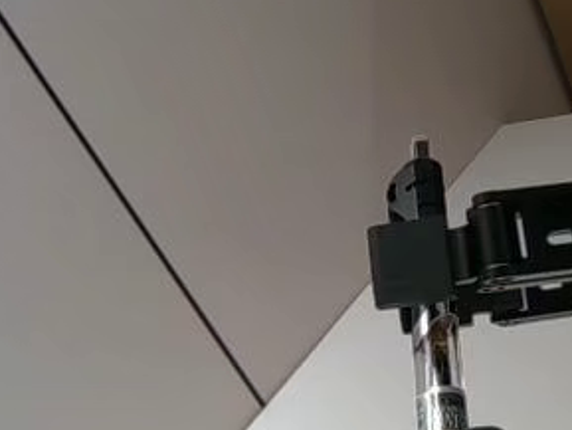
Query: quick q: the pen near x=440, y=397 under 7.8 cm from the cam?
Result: Nope
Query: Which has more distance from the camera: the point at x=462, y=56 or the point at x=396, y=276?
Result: The point at x=462, y=56
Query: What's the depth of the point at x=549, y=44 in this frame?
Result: 86.0 cm
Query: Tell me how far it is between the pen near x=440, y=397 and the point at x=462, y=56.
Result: 64.6 cm
